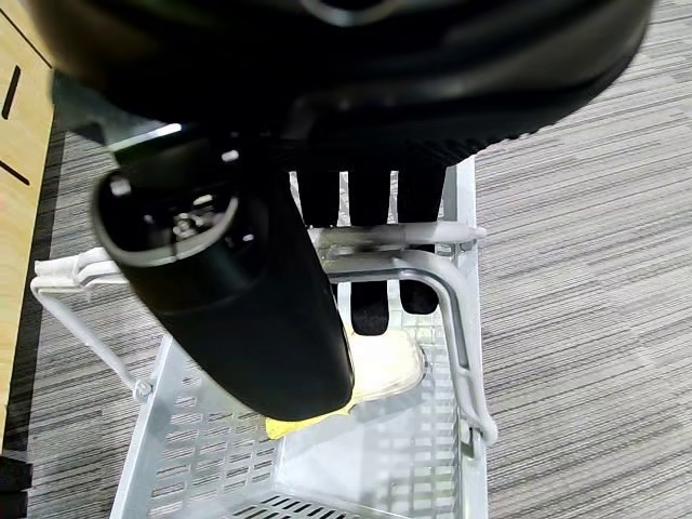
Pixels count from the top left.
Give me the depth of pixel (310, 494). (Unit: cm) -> 34.5 centimeters
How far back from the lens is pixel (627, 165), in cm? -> 76.0 centimeters
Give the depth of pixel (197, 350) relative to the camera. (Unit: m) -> 0.065 meters
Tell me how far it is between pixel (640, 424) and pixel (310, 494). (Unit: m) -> 0.541 meters
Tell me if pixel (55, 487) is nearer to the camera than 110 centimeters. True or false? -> true
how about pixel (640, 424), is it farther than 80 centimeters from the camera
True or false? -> false
